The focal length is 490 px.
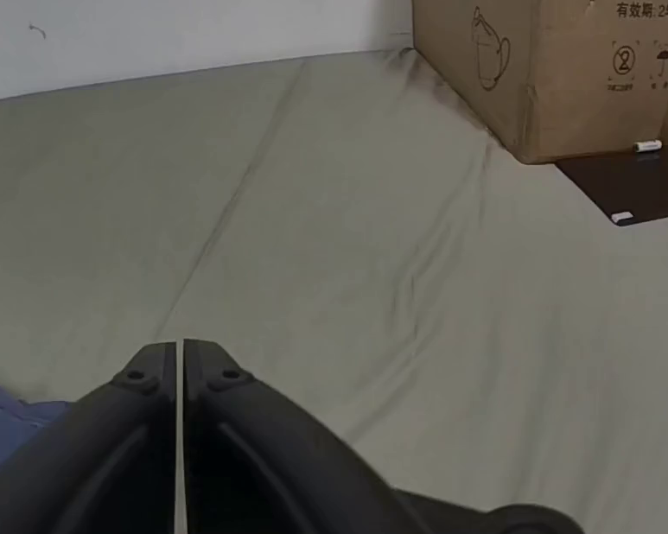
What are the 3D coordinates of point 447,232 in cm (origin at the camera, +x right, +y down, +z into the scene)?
(12.6, -3.3, 54.7)

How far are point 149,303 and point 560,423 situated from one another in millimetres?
378

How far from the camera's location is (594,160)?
0.656 meters

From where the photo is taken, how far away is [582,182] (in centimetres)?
61.7

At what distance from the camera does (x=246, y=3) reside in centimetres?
100.3

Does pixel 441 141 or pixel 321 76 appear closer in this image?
pixel 441 141

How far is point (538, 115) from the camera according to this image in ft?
2.048

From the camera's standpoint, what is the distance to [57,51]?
0.986 meters

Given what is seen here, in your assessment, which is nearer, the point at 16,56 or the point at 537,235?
the point at 537,235

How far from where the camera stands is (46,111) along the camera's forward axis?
2.973 ft

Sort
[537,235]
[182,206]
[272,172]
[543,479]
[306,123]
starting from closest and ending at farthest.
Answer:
[543,479] < [537,235] < [182,206] < [272,172] < [306,123]

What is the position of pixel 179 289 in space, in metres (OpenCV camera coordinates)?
(-0.152, 0.025, 0.476)

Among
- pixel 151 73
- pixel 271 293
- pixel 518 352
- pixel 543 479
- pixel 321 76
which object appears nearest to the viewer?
pixel 543 479

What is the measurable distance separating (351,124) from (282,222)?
285mm

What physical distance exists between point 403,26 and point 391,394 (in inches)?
38.54

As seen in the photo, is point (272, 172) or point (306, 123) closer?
point (272, 172)

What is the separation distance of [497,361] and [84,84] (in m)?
1.122

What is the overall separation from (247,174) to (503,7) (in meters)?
0.443

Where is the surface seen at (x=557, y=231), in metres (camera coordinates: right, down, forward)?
(0.258, -0.027, 0.541)

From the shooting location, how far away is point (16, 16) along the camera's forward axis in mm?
906

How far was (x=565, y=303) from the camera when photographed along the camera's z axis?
1.494ft

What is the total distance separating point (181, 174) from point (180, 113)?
0.249 metres

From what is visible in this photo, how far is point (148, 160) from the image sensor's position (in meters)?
0.701
